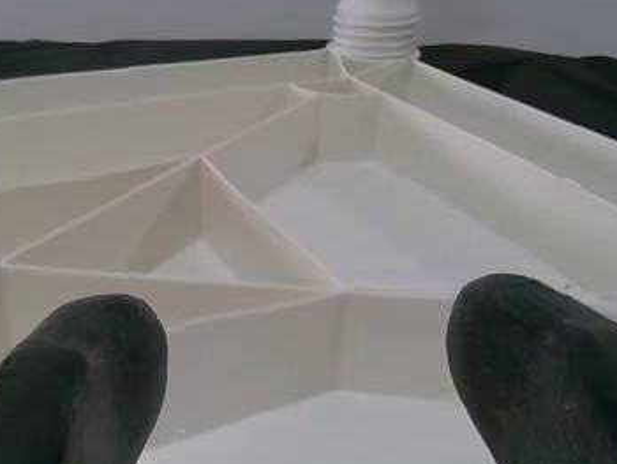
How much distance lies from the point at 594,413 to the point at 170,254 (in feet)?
0.624

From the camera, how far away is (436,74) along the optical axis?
1.223 ft

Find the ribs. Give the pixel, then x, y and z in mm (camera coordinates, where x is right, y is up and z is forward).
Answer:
(207, 219), at (-36, 4, 256)

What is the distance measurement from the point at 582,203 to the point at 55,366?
0.211 metres

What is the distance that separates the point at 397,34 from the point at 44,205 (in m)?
0.224

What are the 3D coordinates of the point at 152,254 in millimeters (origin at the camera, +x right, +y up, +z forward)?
(-52, -8, 236)

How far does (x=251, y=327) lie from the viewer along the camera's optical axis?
0.175 metres

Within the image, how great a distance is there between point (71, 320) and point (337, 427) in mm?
106

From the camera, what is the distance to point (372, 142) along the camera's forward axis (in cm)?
34.3

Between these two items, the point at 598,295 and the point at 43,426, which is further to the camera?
the point at 598,295

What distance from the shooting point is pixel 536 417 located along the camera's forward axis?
80 mm

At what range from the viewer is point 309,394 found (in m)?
0.186

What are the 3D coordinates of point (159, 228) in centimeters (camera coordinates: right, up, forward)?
(-5.1, 0.1, 24.1)

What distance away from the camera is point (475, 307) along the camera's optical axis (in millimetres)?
98

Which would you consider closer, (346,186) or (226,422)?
(226,422)

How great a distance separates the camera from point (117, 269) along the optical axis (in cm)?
22.1

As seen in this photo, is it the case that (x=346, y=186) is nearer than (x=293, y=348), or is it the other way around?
(x=293, y=348)

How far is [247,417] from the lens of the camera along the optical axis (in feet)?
0.582
